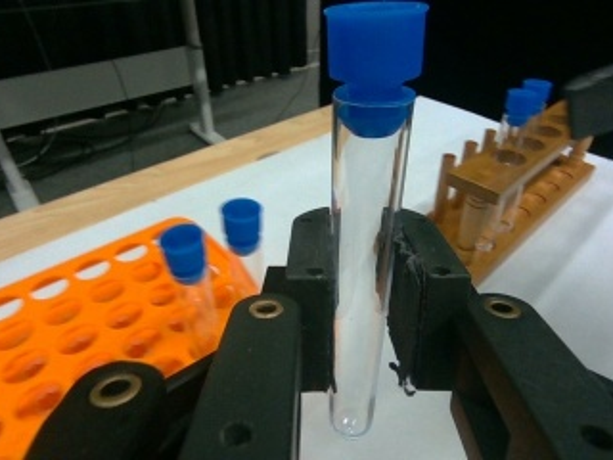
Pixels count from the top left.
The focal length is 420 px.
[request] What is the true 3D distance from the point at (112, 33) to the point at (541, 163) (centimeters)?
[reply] 198.7 centimeters
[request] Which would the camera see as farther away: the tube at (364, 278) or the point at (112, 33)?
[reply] The point at (112, 33)
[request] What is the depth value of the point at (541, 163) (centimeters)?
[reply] 26.2 centimeters
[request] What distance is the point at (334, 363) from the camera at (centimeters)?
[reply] 9.3 centimeters
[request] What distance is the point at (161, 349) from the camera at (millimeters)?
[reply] 195 millimeters
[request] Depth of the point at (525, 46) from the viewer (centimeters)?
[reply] 92.8 centimeters
